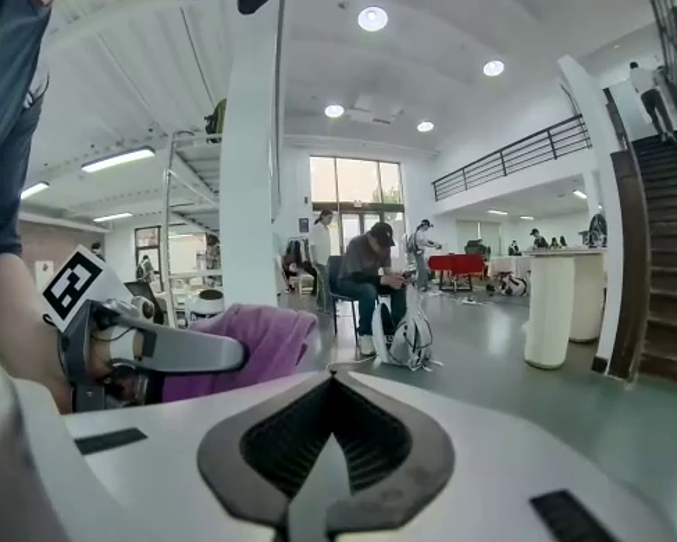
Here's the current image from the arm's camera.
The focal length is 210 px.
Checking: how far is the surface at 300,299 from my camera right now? 440 centimetres
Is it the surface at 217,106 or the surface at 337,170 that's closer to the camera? The surface at 217,106
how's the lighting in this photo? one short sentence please the room is brightly lit by ceiling lights and daylight from the big windows.
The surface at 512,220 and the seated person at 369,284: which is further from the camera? The surface at 512,220
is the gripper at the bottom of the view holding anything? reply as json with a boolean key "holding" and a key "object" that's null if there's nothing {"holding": false, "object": null}
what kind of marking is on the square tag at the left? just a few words black and white fiducial-style marker
